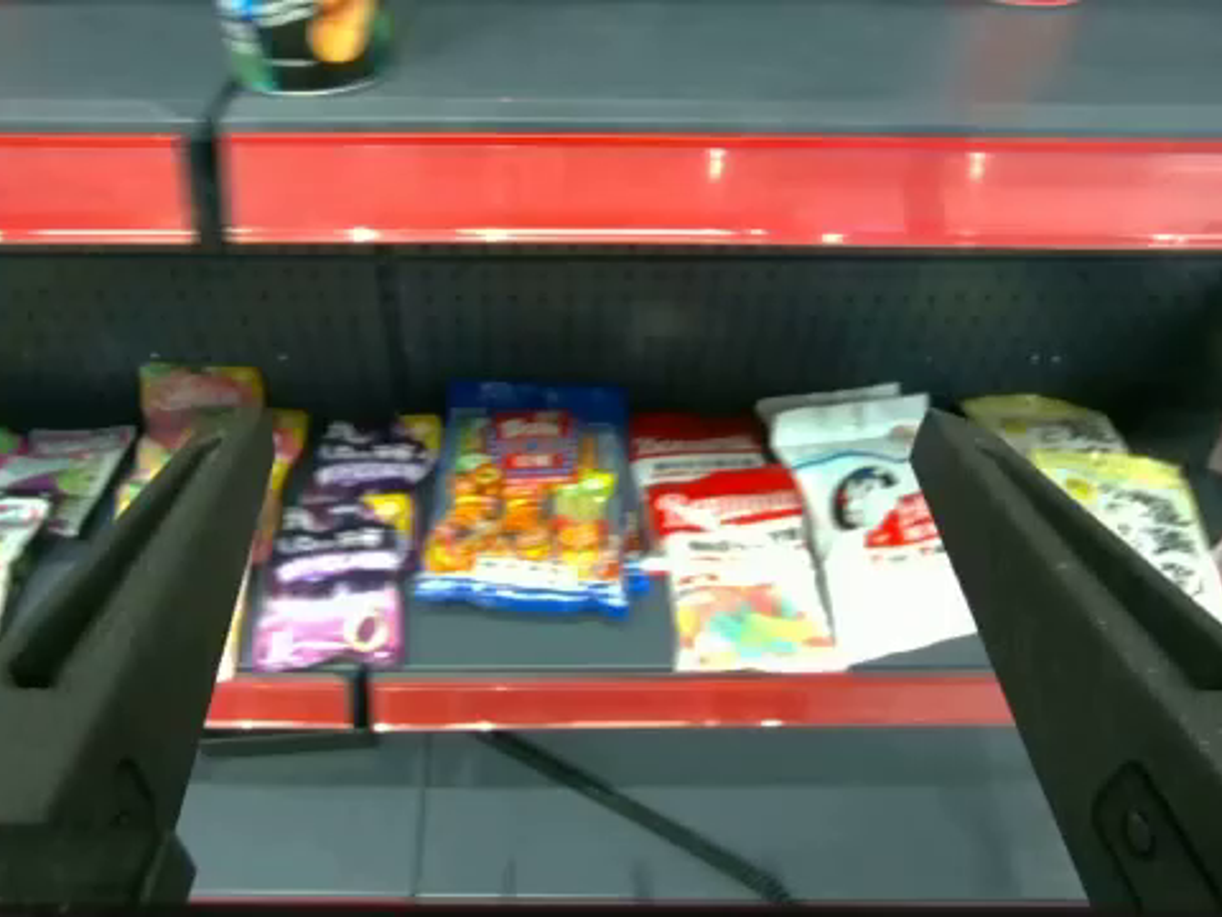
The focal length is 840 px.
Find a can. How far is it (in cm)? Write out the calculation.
Position in the image: (309, 47)
Opposite edges: (227, 47), (388, 47)
Span in pixels = 388 − 227 = 161 px
Physical span ≈ 6.3 cm
Distance = focal length × physical span / span in pixels = 840 × 6.3 / 161 = 32.9 cm
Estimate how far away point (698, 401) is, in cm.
81.6
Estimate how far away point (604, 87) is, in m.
0.344
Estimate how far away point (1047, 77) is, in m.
0.353
